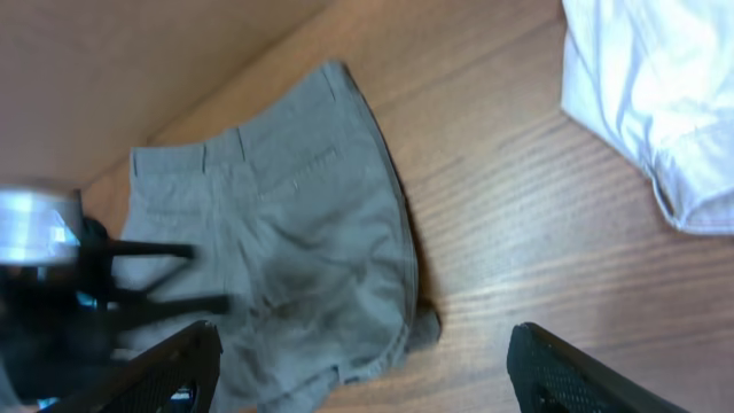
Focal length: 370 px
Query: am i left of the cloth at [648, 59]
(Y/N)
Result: Y
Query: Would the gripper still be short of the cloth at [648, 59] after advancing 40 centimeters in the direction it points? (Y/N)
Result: N
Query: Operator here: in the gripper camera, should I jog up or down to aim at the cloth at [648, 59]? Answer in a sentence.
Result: In the camera picture, the vertical way to aim at the cloth at [648, 59] is up.
